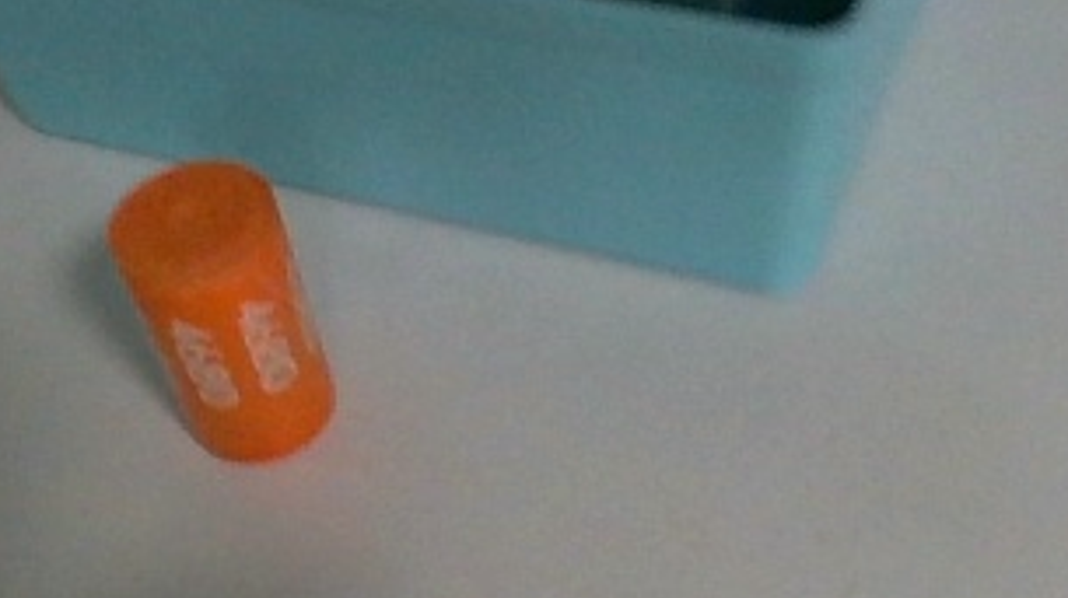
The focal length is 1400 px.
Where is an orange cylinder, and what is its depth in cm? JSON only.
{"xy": [201, 243], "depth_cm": 36.2}
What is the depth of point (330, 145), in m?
0.46
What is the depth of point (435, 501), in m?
0.41
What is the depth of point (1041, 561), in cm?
37.1
